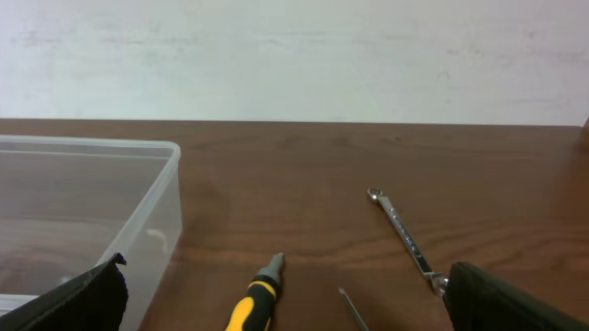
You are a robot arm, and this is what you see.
Compute the depth of the surface at (407, 242) in camera coordinates. (in cm) Leave out the unit. Answer: 35.0
Which of these two is further from the camera: the surface at (471, 88), the surface at (209, 290)? Answer: surface at (471, 88)
Along the viewing direction, how far away is the surface at (431, 149)? (in cm) Leave out the unit. Answer: 53.9
Let me know the depth of the surface at (182, 38). (in cm) Leave out the unit. Answer: 52.7
Say how far the surface at (431, 149) is from the surface at (209, 290). (in cm) Leave out the unit. Answer: 40.5
